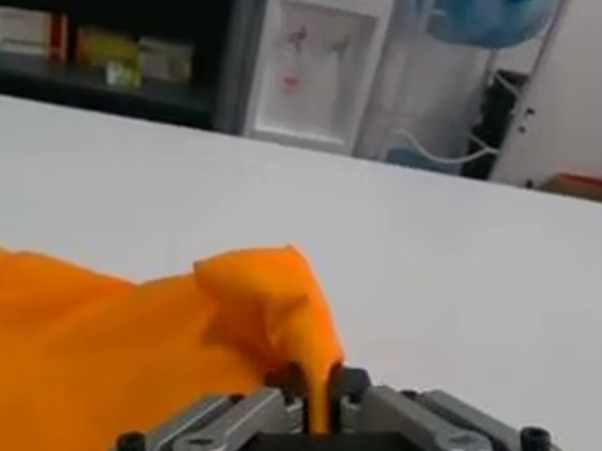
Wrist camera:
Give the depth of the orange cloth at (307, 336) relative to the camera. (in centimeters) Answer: In this image, the depth of the orange cloth at (307, 336) is roughly 24.3 cm.
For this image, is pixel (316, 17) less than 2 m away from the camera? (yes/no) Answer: Yes.
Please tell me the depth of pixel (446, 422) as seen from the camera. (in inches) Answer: From the viewpoint of this photo, pixel (446, 422) is 7.2 in away.
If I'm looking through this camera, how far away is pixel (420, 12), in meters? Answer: The distance from the camera to pixel (420, 12) is 1.554 m.
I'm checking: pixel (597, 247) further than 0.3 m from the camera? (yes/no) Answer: Yes.
